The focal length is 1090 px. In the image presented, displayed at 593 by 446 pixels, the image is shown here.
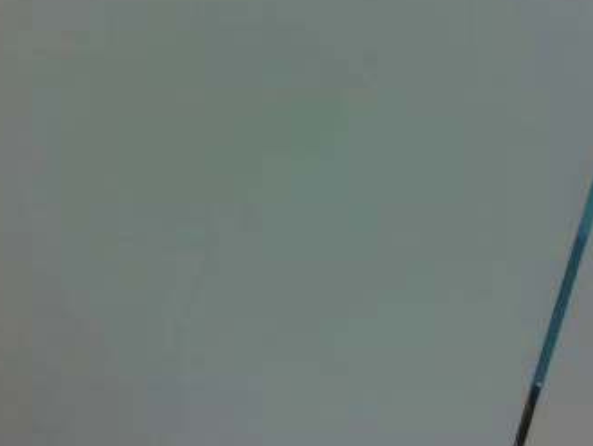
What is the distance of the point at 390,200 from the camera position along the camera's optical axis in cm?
38.3

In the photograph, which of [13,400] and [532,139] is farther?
[13,400]

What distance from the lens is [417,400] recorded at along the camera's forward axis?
1.299ft

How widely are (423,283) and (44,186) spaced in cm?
15.1

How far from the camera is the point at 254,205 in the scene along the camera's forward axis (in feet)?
1.31

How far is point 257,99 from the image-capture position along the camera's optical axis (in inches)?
15.29

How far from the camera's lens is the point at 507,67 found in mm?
361

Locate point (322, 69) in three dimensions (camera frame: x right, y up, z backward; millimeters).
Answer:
(9, 54, -379)

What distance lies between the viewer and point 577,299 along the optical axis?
1.218ft

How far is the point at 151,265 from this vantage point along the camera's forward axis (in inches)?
16.38

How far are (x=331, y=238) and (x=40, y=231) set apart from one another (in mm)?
118

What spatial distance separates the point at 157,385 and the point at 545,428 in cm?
14.6

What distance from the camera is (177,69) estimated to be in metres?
0.39

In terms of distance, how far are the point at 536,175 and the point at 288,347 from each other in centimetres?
11.1

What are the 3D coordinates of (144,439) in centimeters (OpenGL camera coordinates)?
(-6.0, -8.5, -43.4)

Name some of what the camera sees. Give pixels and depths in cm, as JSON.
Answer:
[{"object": "pale wall", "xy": [137, 159], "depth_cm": 40.8}]
